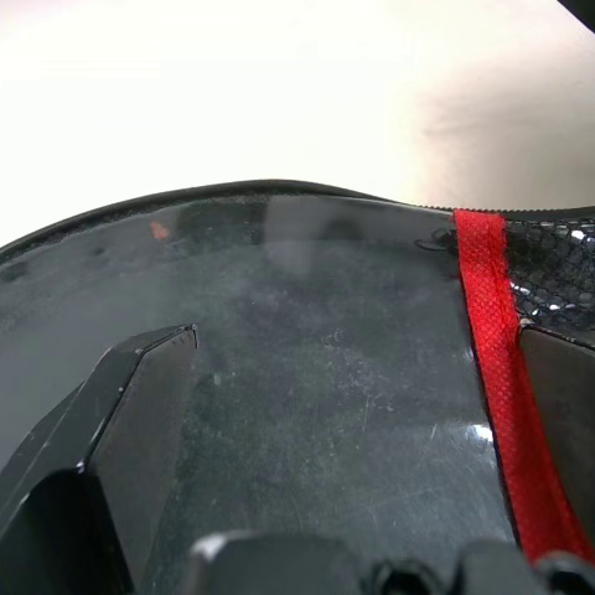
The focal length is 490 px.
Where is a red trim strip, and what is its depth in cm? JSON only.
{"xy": [548, 526], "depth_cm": 8.9}
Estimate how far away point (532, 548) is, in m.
0.09
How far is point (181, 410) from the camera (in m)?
0.09
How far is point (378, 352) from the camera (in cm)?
11.2
